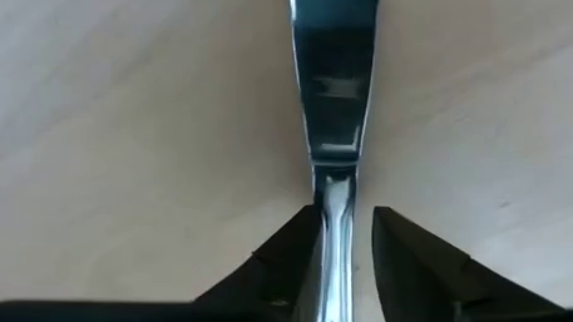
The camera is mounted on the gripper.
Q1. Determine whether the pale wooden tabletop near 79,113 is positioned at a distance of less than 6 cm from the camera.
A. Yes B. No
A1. B. No

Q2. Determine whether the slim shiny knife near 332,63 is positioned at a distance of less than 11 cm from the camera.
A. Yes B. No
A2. A. Yes

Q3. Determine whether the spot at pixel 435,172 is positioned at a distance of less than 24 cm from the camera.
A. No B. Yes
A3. B. Yes

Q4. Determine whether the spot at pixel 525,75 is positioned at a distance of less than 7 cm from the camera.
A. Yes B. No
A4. B. No

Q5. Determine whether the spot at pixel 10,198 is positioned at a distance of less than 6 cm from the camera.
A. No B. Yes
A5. A. No

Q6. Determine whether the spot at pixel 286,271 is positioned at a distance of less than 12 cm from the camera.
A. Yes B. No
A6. A. Yes

